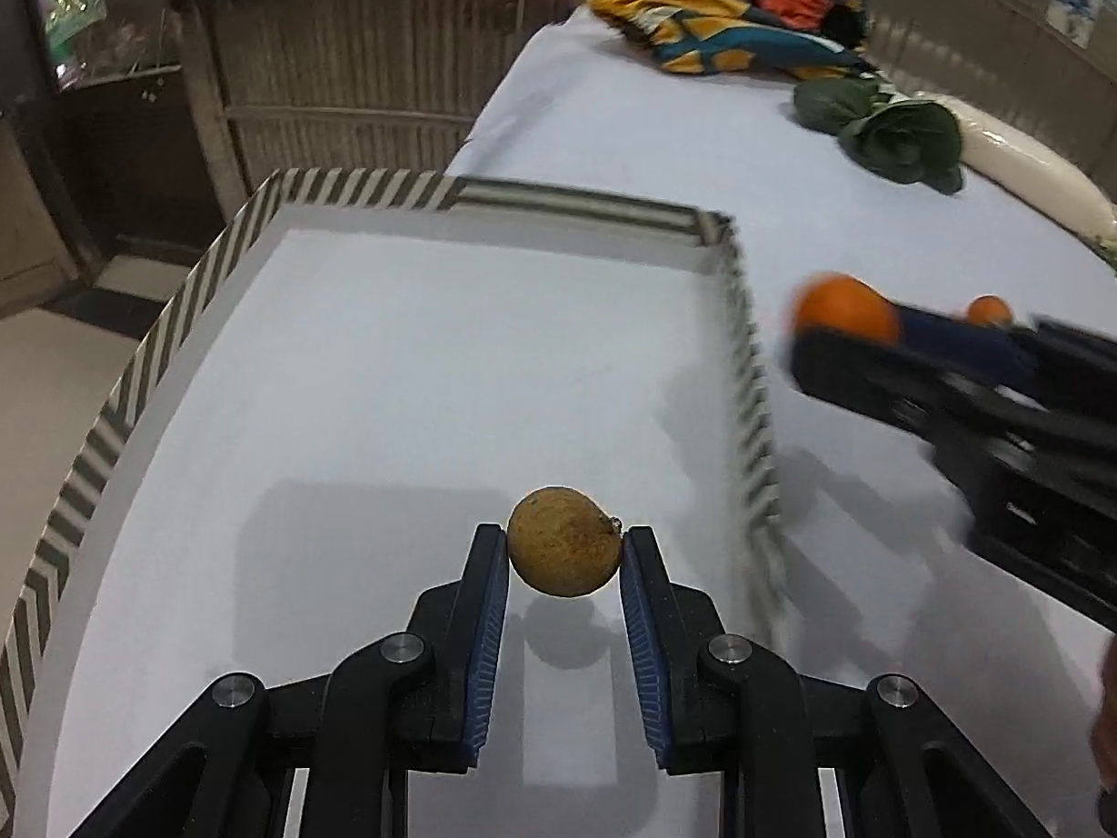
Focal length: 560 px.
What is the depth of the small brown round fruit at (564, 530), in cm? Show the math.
Real size ≈ 2.4 cm
Edge pixels: (564, 487), (564, 597)
Size in pixels = 597 - 487 = 110 px
Depth = focal length × real size / size in pixels = 560 × 2.4 / 110 = 12.2 cm
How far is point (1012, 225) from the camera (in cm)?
36.8
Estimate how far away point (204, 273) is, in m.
0.21
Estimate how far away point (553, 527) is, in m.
0.12
